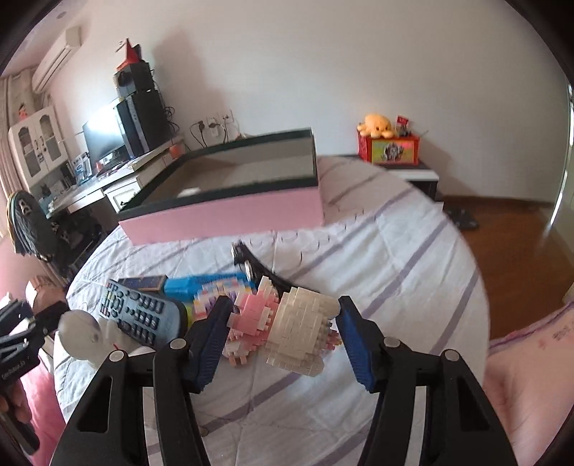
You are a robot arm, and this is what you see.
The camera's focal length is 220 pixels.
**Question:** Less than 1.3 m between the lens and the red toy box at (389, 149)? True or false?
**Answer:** True.

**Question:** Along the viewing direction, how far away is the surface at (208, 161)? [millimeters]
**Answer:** 431 mm.

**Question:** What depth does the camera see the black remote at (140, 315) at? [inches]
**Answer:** 5.7 in.

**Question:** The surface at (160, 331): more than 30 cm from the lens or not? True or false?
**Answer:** False.

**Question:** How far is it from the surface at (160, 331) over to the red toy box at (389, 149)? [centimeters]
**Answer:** 123.9 cm.

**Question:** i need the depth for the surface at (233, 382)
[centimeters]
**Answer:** 12.4 cm.

